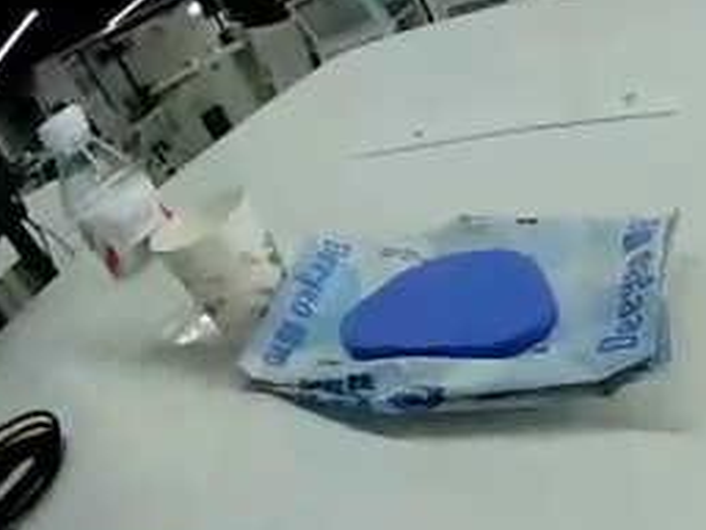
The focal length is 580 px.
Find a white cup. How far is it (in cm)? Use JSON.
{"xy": [219, 244], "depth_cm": 30.1}
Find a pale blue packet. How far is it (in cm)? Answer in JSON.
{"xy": [605, 263], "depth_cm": 22.5}
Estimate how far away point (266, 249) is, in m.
0.323
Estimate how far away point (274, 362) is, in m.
0.306
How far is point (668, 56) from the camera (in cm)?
40.8
